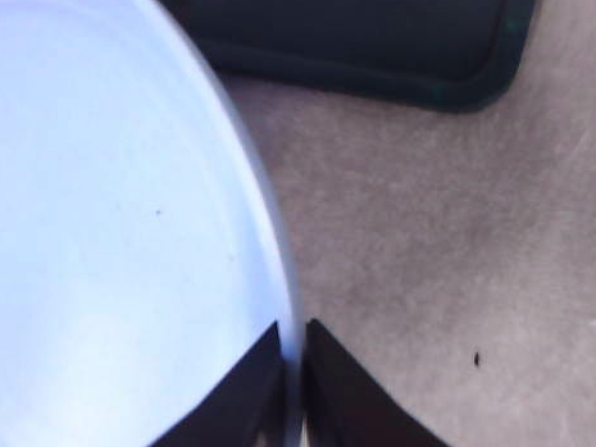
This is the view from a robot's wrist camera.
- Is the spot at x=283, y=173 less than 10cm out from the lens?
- Nope
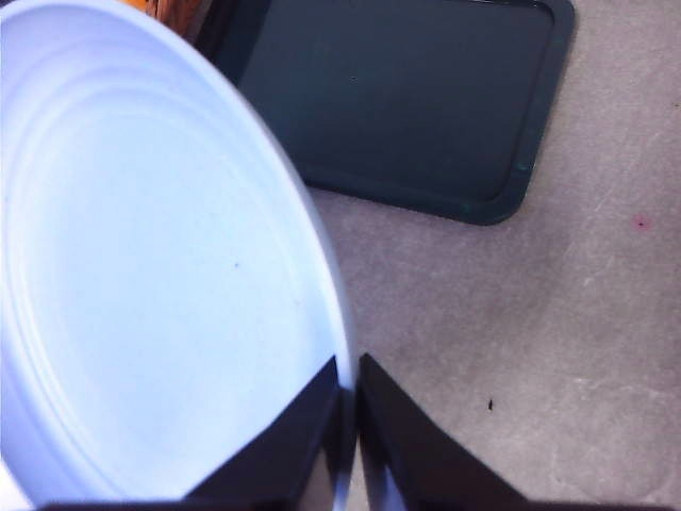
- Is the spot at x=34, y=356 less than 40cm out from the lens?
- Yep
